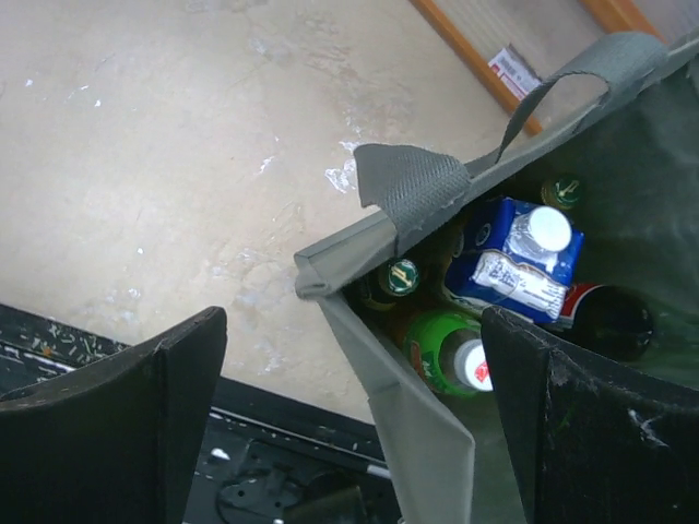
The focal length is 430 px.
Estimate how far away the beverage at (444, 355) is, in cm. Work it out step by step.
Physical span ≈ 6.1 cm
Edge pixels: (435, 310), (452, 394)
Span in the image = √((452 − 435)² + (394 − 310)²) = 86 px
Depth = focal length × physical span ÷ span in the image = 430 × 6.1 ÷ 86 = 30.5 cm
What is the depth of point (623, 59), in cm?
18.2
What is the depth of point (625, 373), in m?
0.086
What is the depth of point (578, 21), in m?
0.520
